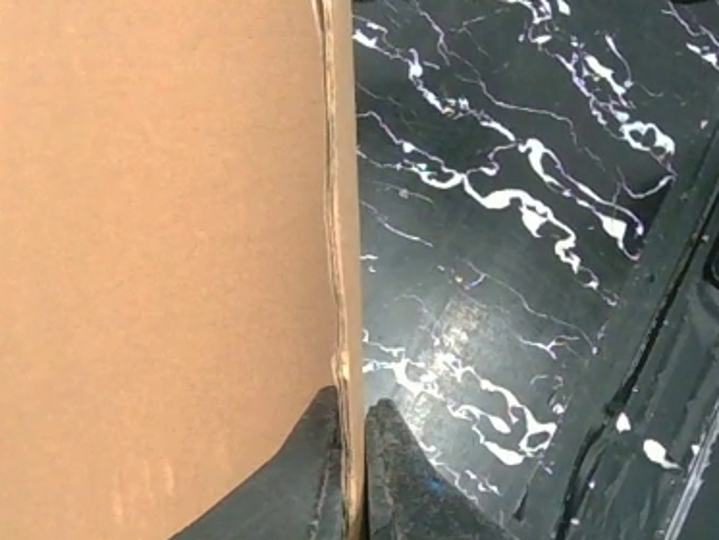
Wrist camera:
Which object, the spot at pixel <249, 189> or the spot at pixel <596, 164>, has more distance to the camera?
The spot at pixel <596, 164>
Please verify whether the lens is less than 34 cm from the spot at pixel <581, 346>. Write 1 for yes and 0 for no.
0
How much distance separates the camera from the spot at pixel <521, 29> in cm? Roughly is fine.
Approx. 60 cm
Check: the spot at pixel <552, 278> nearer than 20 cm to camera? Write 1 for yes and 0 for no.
0
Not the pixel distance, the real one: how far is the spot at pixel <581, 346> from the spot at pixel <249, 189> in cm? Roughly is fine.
Approx. 43 cm
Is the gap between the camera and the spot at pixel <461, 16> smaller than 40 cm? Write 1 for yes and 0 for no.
0
